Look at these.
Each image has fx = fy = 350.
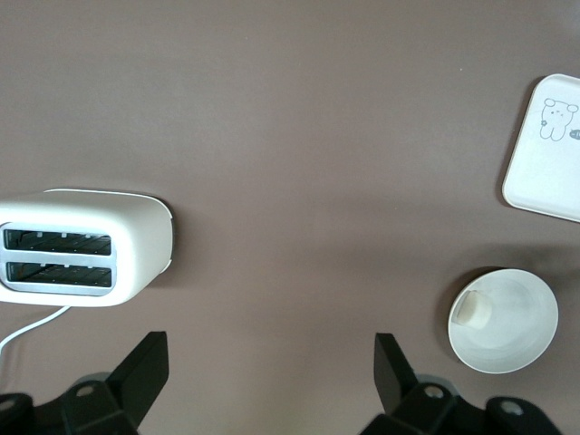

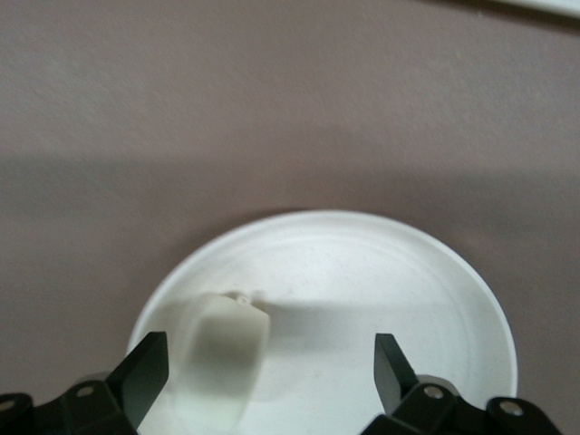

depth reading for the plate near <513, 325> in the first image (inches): 25.4
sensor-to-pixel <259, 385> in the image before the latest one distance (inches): 25.4
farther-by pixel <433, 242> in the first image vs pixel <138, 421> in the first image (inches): 18.6
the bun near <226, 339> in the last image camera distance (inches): 6.6
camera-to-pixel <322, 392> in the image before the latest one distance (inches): 25.7
